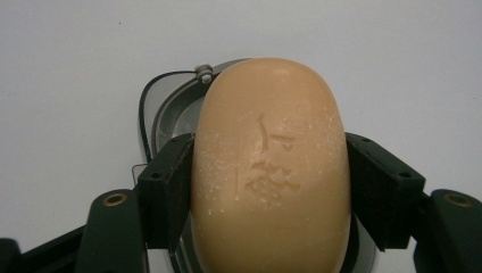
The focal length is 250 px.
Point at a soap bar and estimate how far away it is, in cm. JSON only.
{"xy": [269, 182], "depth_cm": 7.3}
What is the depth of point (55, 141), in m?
0.173
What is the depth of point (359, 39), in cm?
21.1
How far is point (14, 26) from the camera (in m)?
0.219
